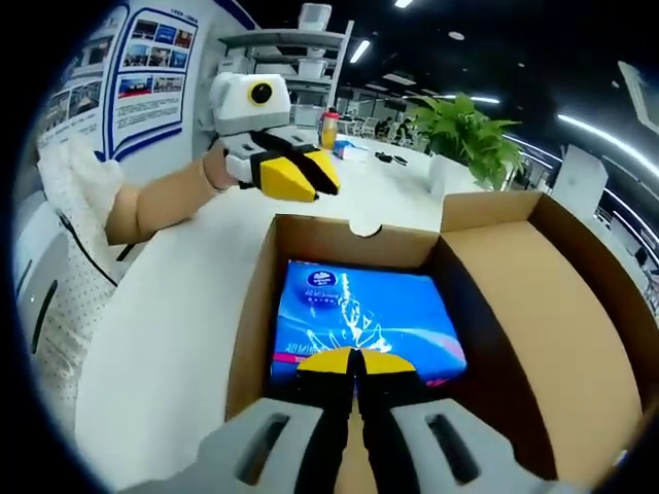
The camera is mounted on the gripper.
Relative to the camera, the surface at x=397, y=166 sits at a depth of 85.9cm.
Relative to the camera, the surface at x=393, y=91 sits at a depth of 417.6cm.
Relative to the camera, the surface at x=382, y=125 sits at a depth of 474.3cm.
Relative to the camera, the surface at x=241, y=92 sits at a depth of 14.5cm.
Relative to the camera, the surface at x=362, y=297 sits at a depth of 15.2cm.
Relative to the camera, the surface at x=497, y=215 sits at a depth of 19.0cm.
